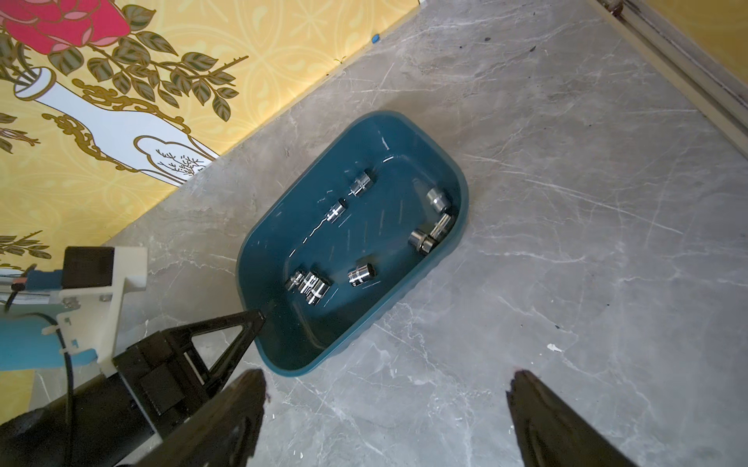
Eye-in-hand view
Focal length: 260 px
| the short socket seen at (364, 273) distance along gripper axis | 18 centimeters |
